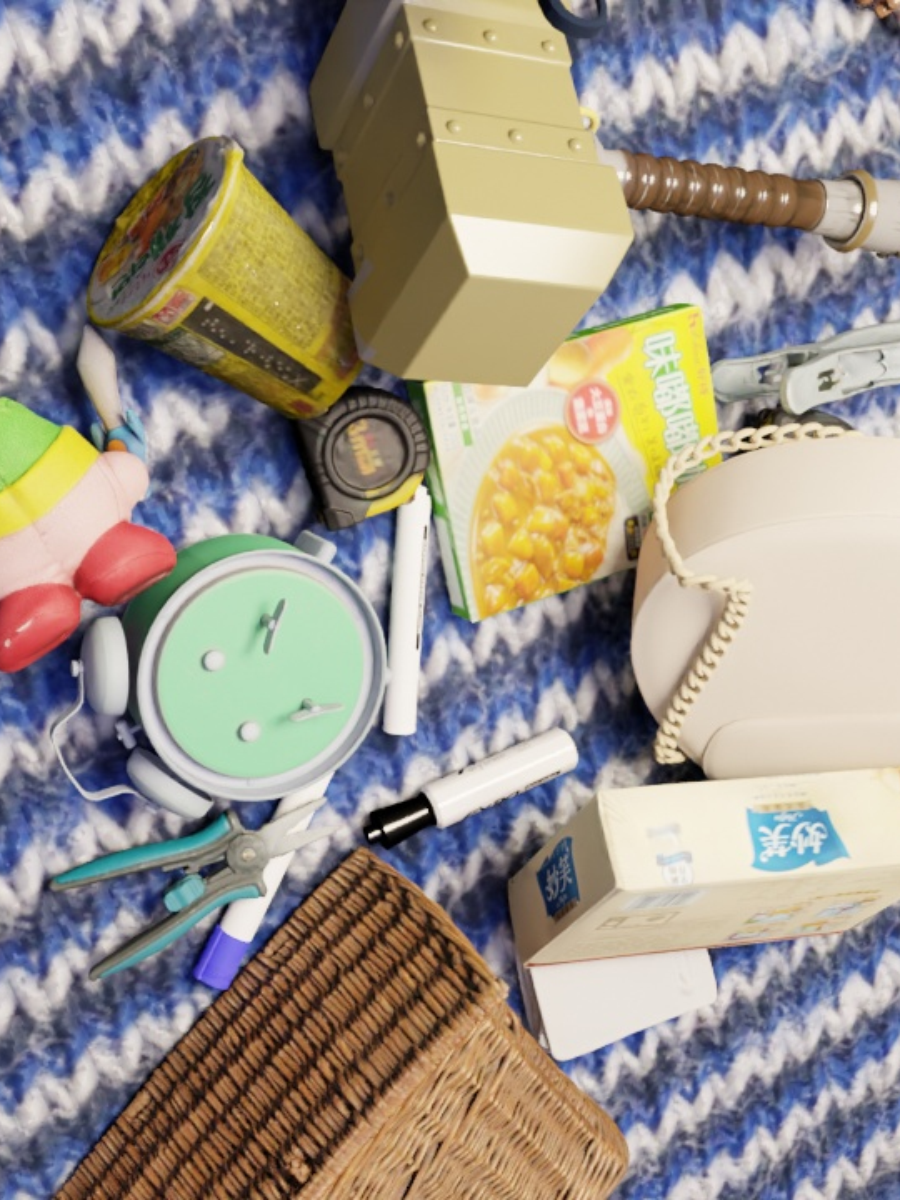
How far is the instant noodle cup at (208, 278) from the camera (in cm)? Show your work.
Endpoints: (104, 244), (362, 365)
Actual span ≈ 13.0 cm
Span in the image = √((362 − 104)² + (365 − 244)²) = 285 px
Focal length ≈ 1530 px
Distance = focal length × actual span / span in the image = 1530 × 13.0 / 285 = 69.8 cm
